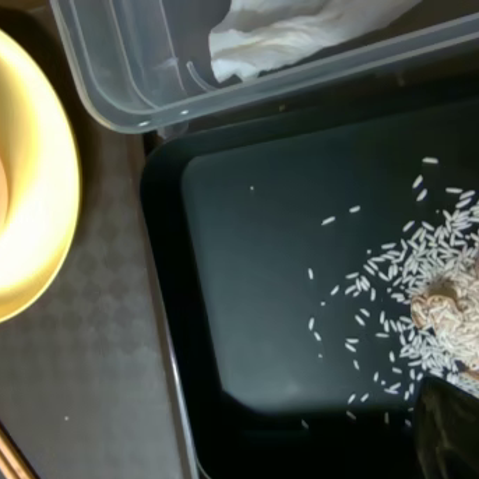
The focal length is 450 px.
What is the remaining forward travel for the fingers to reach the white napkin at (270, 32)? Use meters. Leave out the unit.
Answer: 0.152
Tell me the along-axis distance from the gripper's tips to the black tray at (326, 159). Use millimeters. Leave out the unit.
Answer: 156
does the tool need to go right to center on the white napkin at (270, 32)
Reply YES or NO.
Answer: YES
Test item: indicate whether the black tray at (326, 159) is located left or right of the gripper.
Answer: right
